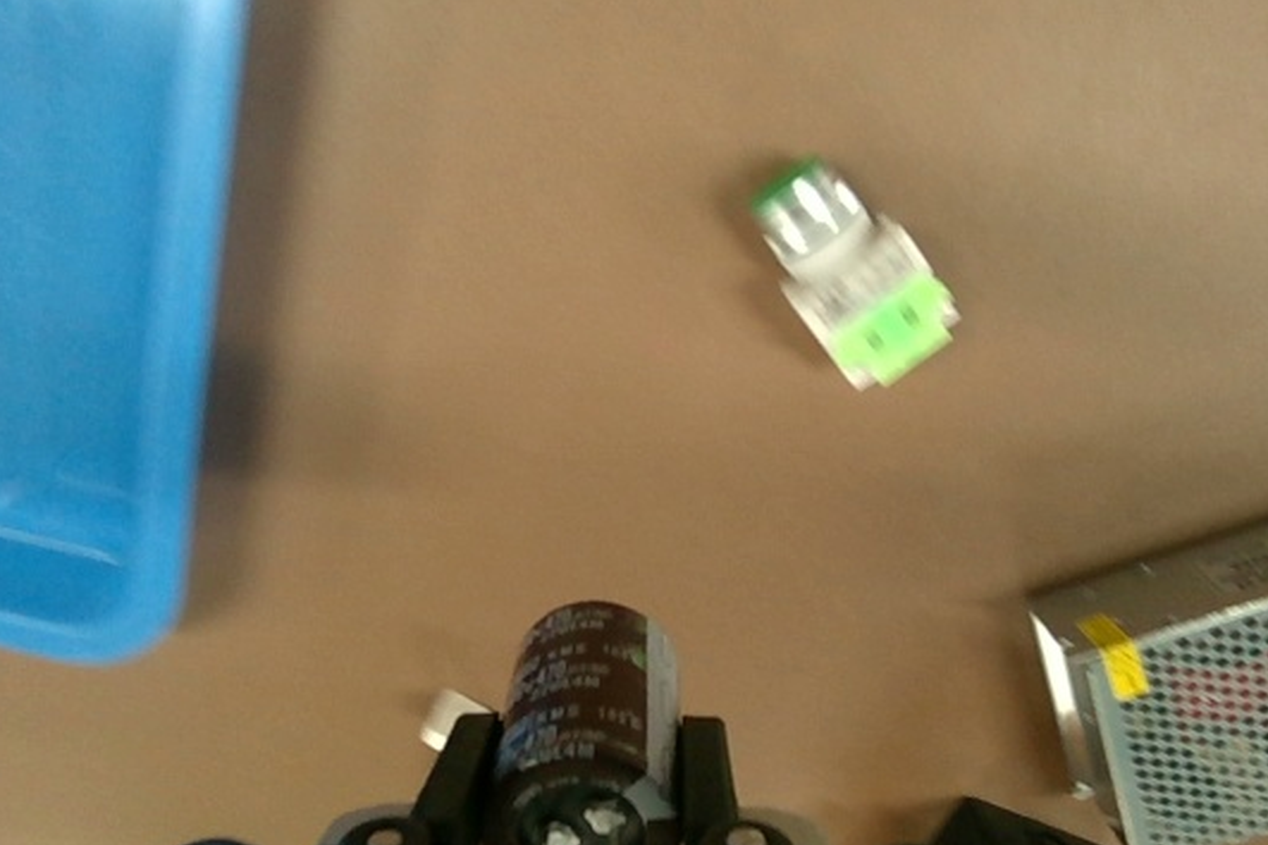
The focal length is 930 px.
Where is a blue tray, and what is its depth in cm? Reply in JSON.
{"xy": [60, 8], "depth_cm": 25.5}
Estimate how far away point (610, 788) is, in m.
0.130
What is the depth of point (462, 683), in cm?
34.1
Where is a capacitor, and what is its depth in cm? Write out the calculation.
Pixel: (581, 812)
Opposite edges: (500, 751), (674, 751)
Apparent size = 674 - 500 = 174 px
Physical size ≈ 2.6 cm
Distance from the camera = focal length · physical size / apparent size = 930 · 2.6 / 174 = 13.9 cm
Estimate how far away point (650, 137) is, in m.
0.269
